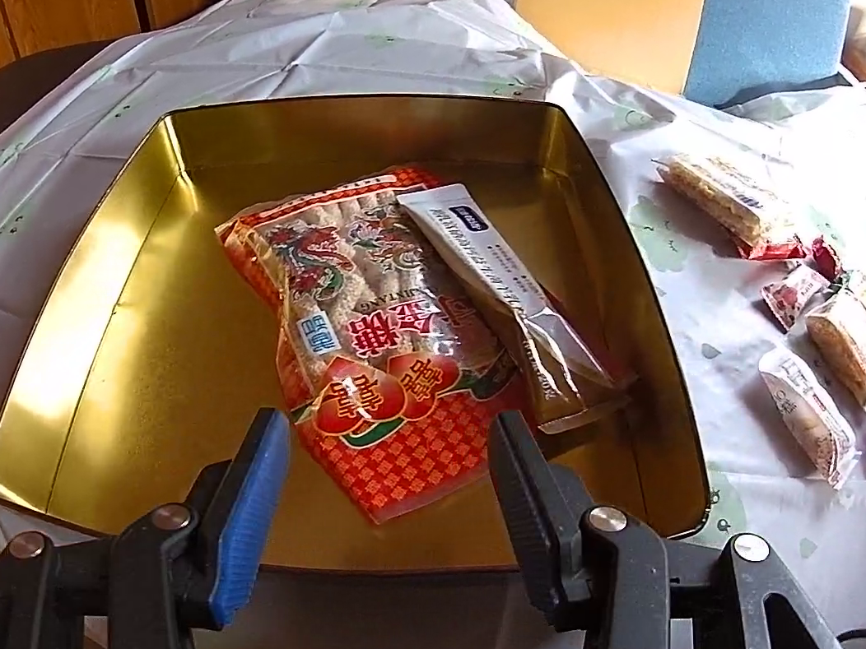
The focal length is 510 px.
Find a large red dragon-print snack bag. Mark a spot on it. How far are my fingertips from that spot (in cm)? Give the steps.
Where the fingertips would meet: at (385, 418), depth ≈ 13.1 cm
Large red dragon-print snack bag: at (397, 378), depth ≈ 21.6 cm
Forward = object depth - fingertip depth = 21.6 - 13.1 = 8.5 cm
Right of the fingertips ≈ 0.5 cm
Down from the fingertips ≈ 0.5 cm
Straight-line distance = √(forward² + right² + down²) = √(8.5² + 0.5² + 0.5²) = 8.5 cm
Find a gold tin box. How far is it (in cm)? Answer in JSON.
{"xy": [145, 371], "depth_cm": 23.7}
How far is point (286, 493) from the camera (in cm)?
19.7
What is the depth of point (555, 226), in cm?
30.1
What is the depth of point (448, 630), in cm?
16.0
